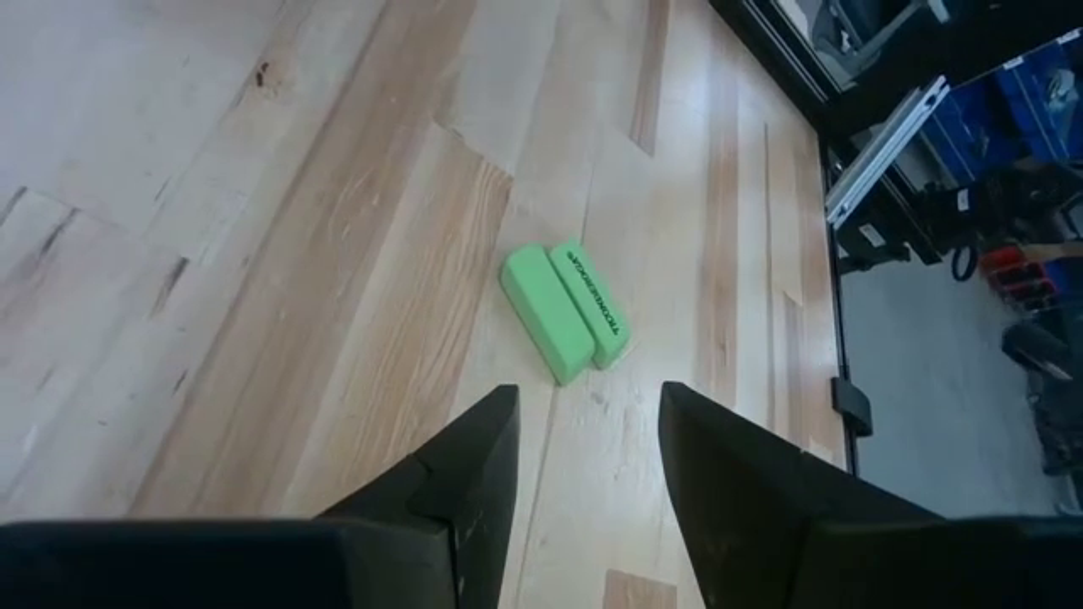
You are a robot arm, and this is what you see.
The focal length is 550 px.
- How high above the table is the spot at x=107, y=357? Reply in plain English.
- Its height is 0.00 meters.
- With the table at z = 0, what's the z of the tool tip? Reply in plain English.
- The tips are 0.09 meters up.
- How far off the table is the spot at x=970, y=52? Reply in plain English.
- Its height is 0.13 meters.
